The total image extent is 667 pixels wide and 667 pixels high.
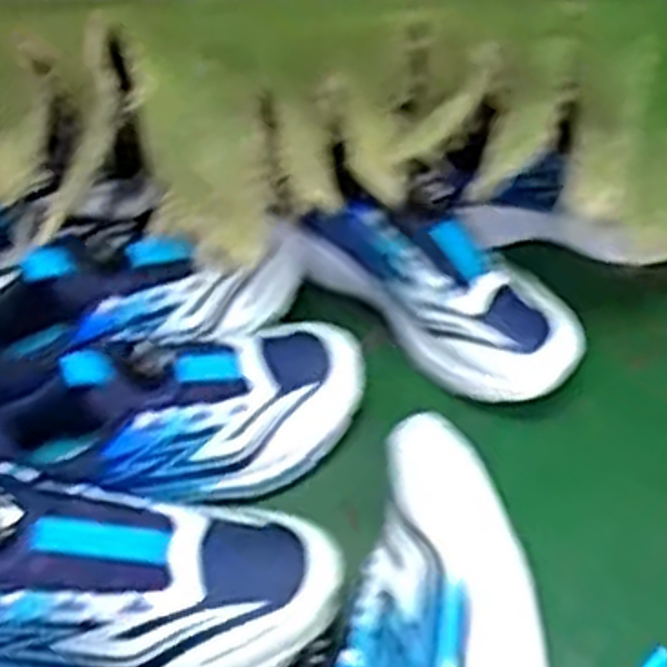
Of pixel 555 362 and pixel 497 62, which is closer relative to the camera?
pixel 497 62

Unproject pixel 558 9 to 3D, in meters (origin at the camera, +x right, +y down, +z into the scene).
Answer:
(0.119, -0.171, 0.578)

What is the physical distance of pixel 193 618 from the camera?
23.00 inches

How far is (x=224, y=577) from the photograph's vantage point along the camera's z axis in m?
0.594

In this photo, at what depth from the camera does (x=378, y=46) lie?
0.610 metres

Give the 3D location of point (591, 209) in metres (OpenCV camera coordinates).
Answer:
(0.157, -0.075, 0.673)

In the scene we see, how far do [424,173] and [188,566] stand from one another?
0.263 m

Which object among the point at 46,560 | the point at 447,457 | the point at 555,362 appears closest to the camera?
the point at 46,560

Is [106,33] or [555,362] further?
[555,362]

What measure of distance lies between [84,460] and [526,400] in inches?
10.69

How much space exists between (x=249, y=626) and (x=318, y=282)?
0.824ft

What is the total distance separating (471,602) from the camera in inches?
22.87

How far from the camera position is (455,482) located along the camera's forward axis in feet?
2.012

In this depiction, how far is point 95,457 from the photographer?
61.8 cm

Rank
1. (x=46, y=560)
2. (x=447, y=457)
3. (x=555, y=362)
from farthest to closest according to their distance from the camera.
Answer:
(x=555, y=362) → (x=447, y=457) → (x=46, y=560)

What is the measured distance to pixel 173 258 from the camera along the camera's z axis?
689 mm

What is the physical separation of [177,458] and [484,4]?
0.987 feet

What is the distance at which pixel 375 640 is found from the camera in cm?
57.6

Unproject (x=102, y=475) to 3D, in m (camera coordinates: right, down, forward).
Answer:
(-0.124, 0.075, 0.623)

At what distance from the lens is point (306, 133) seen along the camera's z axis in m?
0.648

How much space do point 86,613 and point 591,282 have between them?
389 millimetres

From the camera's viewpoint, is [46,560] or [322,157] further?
[322,157]

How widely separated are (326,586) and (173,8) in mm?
320
